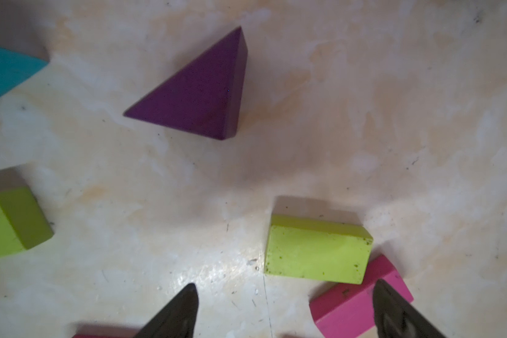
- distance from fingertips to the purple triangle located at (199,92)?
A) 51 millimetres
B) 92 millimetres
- B)
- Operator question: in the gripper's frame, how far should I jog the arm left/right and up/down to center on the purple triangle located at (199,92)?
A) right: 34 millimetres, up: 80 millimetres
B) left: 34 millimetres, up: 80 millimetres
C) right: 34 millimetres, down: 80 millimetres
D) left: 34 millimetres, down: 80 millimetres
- B)
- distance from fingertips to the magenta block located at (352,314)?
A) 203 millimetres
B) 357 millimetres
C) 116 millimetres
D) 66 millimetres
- D)
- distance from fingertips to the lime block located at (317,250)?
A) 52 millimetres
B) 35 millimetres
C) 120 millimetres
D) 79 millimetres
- B)
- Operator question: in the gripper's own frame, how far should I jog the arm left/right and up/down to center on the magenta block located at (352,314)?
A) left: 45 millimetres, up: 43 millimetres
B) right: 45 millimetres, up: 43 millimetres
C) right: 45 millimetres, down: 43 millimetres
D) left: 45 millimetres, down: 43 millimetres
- C)
